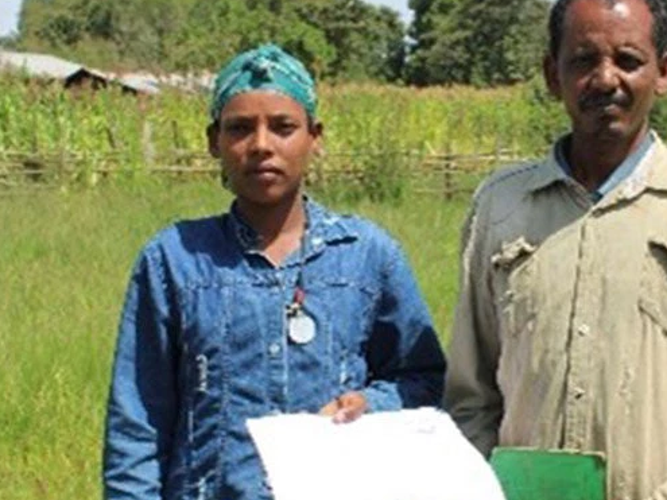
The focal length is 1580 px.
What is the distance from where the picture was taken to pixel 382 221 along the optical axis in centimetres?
1556

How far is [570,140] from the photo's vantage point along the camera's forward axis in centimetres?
225

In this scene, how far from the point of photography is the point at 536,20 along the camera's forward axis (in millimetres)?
61002

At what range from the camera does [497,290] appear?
7.45 ft

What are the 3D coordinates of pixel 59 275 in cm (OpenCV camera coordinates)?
(-178, 17, 1041)

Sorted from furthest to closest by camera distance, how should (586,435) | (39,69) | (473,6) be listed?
1. (473,6)
2. (39,69)
3. (586,435)

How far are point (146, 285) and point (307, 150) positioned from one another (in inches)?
12.8

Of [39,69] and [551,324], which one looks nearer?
[551,324]

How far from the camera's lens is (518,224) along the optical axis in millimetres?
2244

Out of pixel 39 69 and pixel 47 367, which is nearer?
pixel 47 367

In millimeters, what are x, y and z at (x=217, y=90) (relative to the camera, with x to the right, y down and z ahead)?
(-178, -244, 2437)

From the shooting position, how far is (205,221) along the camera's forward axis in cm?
247

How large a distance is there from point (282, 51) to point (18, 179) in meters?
20.5

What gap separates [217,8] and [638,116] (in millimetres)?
73022

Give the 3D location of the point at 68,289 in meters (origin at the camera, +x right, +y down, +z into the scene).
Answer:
(-1.61, 0.24, 9.69)

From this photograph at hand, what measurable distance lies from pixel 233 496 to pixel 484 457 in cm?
39

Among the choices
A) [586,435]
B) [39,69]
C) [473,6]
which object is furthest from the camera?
[473,6]

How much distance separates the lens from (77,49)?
64.9 metres

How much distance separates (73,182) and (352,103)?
7522mm

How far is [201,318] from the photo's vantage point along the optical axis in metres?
2.38

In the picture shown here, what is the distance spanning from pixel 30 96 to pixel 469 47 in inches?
1506

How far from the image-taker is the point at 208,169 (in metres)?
23.0

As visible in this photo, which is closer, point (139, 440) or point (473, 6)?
point (139, 440)
